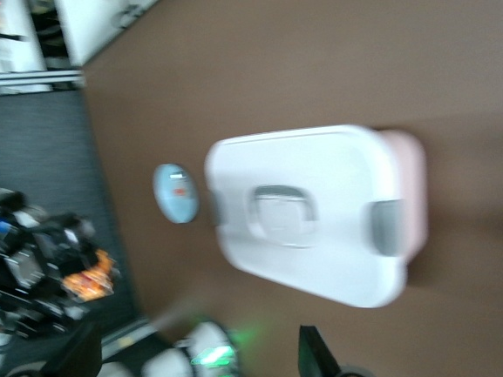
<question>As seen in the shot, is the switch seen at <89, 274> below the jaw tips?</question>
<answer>No.</answer>
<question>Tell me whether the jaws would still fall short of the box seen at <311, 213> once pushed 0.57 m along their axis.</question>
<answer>no</answer>
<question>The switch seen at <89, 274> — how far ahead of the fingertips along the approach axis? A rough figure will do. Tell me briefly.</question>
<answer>0.17 m from the fingertips.</answer>
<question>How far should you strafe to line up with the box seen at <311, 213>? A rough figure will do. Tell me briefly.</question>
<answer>Best guess: 0.13 m to the right.</answer>
